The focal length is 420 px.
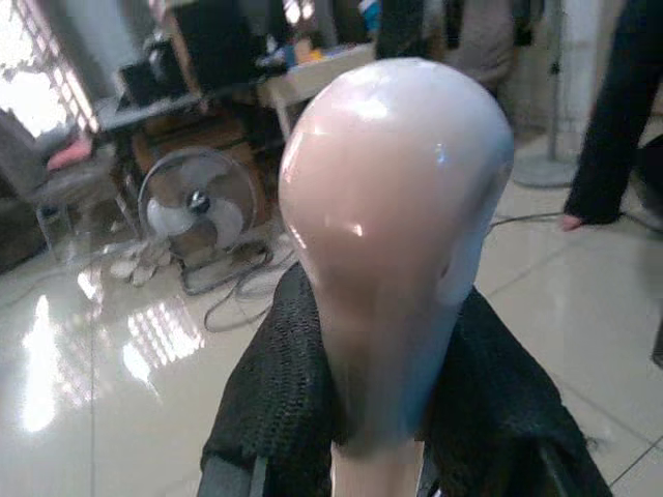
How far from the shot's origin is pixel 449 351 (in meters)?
0.070

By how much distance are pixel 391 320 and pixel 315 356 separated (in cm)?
1.3

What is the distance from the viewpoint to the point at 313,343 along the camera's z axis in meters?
0.063

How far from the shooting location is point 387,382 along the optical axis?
0.206 feet

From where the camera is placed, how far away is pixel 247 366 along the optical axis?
68mm

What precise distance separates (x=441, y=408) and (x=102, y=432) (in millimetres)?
1265

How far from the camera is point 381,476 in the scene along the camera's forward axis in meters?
0.084

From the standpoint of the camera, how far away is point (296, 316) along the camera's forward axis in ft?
0.221

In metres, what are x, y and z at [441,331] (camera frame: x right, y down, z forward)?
(0.015, 0.012, 0.060)

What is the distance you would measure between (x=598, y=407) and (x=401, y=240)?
102.6cm

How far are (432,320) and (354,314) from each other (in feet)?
0.036

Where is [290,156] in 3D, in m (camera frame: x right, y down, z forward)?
(-0.007, -0.014, 0.064)

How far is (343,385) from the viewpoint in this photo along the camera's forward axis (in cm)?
6.5

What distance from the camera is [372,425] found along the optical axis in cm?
6.9
